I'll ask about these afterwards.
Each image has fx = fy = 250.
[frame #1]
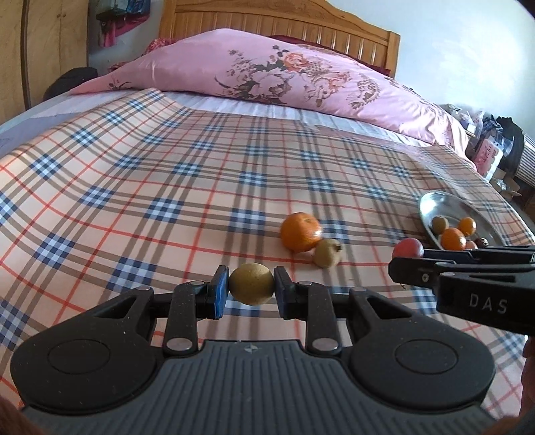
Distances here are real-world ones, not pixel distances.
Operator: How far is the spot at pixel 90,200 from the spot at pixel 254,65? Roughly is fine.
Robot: Straight line: 66 centimeters.
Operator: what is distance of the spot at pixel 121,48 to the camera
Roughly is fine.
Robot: It's 164 centimeters away.
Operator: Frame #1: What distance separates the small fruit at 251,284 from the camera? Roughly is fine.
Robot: The depth is 13 centimeters.
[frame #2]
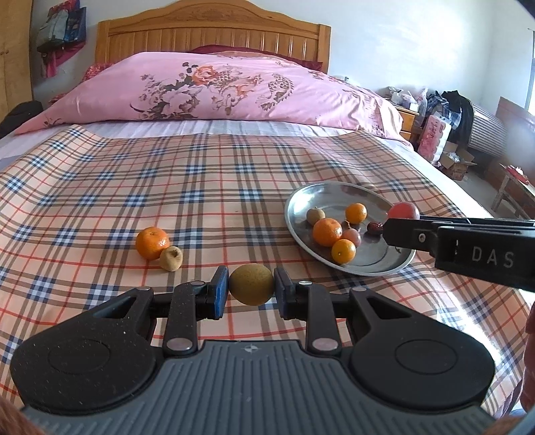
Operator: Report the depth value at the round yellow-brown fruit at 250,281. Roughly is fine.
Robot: The depth is 13 centimeters.
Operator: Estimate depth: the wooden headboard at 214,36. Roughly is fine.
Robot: Looks like 158 centimeters.
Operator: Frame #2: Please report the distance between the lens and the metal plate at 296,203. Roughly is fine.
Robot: 38 centimeters.
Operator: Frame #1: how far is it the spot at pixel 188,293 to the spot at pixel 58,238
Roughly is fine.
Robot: The distance is about 22 centimeters.
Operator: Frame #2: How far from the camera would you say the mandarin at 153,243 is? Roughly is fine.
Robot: Depth: 28 centimeters.
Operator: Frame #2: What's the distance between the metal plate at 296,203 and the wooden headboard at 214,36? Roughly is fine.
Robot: About 184 centimeters.
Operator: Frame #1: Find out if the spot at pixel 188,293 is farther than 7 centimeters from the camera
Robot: yes
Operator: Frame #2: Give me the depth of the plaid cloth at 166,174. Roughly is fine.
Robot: Somewhere near 46 centimeters.
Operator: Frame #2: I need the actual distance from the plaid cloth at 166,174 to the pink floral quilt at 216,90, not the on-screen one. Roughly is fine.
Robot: About 46 centimeters, straight-line.
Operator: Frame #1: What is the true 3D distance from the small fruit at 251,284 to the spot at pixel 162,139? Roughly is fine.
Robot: Roughly 40 centimeters in a straight line.
